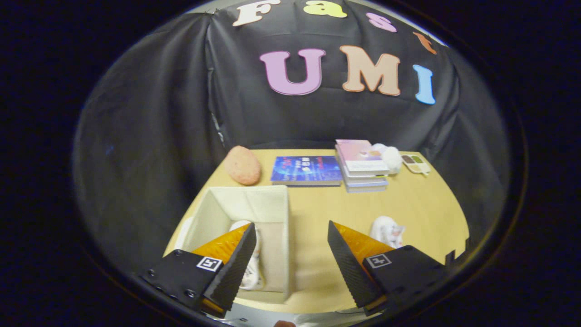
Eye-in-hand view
(1) Find the table and give the pixel.
Solution: (363, 204)
(2) What's the spatial distance between the spot at pixel (293, 189) and the spot at pixel (179, 104) in inches? Round it.
Solution: 29
(3) Point to a white plush toy.
Solution: (391, 157)
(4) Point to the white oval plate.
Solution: not in the image
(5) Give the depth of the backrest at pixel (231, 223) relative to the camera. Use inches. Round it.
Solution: not visible
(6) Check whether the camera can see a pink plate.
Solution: no
(7) How far is the spot at pixel (218, 229) from me, looking through this camera in inches? Round it.
Solution: 13
